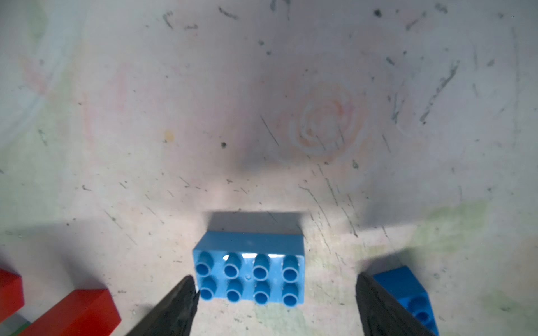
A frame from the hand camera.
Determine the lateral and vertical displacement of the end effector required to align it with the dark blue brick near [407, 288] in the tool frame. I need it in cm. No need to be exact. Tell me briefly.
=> Roughly 8 cm right and 1 cm down.
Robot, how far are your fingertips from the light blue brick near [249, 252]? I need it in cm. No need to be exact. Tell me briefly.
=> About 2 cm.
